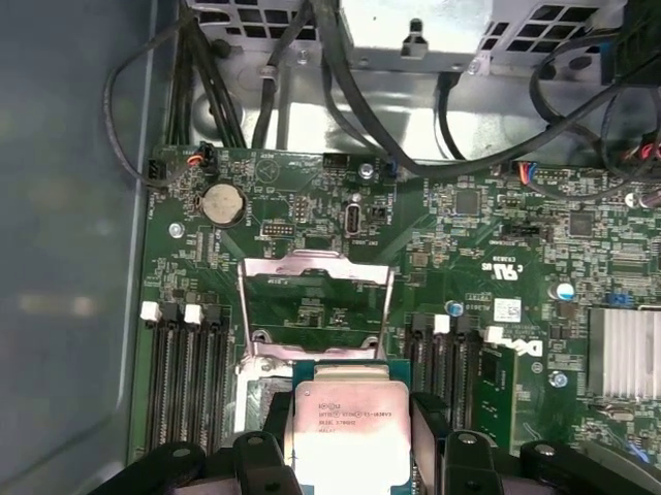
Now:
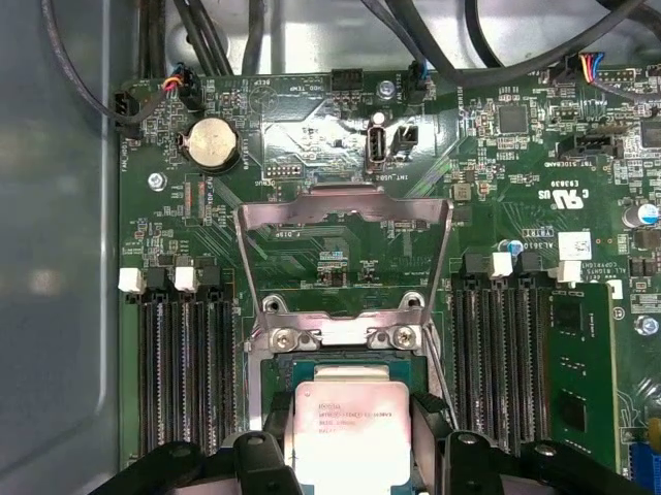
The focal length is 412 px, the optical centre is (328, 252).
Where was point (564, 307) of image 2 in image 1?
[488, 362]
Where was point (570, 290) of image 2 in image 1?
[492, 349]
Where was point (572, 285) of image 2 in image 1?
[494, 345]
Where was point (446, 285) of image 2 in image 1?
[400, 333]
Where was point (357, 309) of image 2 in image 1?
[327, 346]
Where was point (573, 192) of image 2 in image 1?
[510, 266]
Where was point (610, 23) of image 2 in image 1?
[547, 138]
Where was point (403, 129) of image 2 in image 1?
[374, 208]
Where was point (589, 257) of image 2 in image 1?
[518, 320]
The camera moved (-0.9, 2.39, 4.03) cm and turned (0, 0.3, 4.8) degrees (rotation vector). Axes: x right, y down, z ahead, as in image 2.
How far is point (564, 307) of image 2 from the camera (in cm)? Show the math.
Match in image 1: (488, 362)
Lens distortion: small
Corrected for the turn = (488, 362) rotated by (0, -0.3, -4.8) degrees = (494, 348)
Shift in x = 494 − 564 = -70 px
Pixels from centre = 494 − 328 = 166 px
Depth = (focal length × move right − pixels from centre × move ahead) / shift = (412 × (-0.9) − 166 × 4.03) / (-70) = (-370.8 − 668.98) / (-70) = -1039.78 / (-70) = 14.9 cm
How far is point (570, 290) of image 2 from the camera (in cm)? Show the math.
Match in image 1: (492, 349)
Lens distortion: small
Corrected for the turn = (492, 349) rotated by (0, -0.3, -4.8) degrees = (497, 335)
Shift in x = 497 − 570 = -73 px
Pixels from centre = 497 − 328 = 169 px
Depth = (focal length × move right − pixels from centre × move ahead) / shift = (412 × (-0.9) − 169 × 4.03) / (-73) = (-370.8 − 681.07) / (-73) = -1051.87 / (-73) = 14.4 cm
